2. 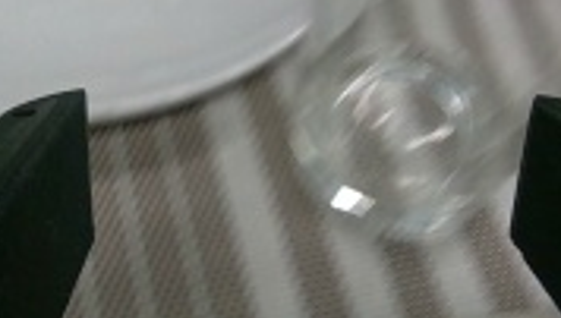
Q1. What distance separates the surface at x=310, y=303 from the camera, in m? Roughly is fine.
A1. 0.17 meters

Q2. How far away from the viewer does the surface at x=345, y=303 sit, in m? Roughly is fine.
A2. 0.17 meters

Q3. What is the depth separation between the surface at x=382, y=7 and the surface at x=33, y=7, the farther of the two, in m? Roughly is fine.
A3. 0.08 meters

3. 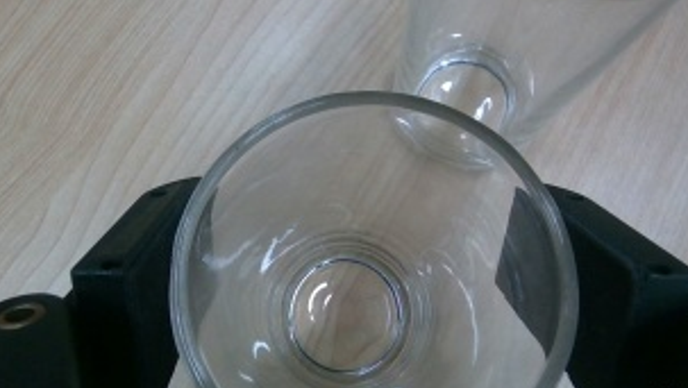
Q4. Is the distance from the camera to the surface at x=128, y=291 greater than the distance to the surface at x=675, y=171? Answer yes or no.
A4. No

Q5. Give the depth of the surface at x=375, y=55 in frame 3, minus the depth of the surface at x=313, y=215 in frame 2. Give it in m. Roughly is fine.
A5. 0.04 meters

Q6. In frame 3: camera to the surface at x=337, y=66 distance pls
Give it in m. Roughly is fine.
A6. 0.21 meters

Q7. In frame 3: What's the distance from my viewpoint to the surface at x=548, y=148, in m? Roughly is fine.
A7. 0.20 meters

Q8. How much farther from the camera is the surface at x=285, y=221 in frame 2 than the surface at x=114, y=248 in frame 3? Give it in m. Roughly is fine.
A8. 0.10 meters

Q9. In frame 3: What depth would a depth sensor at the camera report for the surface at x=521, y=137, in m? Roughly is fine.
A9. 0.19 meters

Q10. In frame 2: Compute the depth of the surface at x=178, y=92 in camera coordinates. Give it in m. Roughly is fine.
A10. 0.17 meters

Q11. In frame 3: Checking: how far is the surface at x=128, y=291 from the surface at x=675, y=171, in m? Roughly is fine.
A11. 0.21 meters

